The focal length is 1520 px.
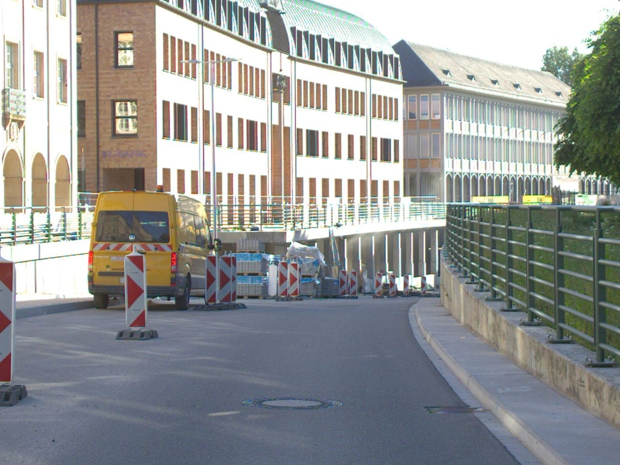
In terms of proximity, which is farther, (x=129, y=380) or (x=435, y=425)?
(x=129, y=380)

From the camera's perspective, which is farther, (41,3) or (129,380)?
(41,3)

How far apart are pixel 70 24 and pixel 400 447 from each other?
6100cm

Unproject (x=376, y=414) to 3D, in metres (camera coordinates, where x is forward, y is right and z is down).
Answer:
(12.51, 0.54, 1.48)

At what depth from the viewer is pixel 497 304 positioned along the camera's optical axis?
764 inches

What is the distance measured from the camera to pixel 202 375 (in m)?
15.6

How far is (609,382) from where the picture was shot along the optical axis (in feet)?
36.2

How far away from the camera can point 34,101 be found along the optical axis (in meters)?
63.7

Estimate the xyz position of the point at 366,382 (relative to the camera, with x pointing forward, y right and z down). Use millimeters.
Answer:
(15154, 557, 1484)

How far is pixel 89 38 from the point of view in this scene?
7192cm

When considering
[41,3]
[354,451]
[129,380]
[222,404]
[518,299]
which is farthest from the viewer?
[41,3]

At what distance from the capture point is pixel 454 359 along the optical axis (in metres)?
18.2

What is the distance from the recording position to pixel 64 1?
2698 inches

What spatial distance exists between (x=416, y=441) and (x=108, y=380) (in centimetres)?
486

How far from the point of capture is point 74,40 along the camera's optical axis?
7010 cm

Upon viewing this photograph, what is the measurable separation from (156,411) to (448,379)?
4.15 m

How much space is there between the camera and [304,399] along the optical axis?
13427 mm

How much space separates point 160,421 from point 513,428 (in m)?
2.71

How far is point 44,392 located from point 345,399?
265 centimetres

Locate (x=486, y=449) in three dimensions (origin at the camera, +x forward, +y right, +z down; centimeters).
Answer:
(1043, 121, 147)

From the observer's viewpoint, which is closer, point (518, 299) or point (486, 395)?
point (486, 395)

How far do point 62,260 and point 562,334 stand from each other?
38.8m

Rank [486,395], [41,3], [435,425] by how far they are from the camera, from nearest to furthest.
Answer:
[435,425], [486,395], [41,3]
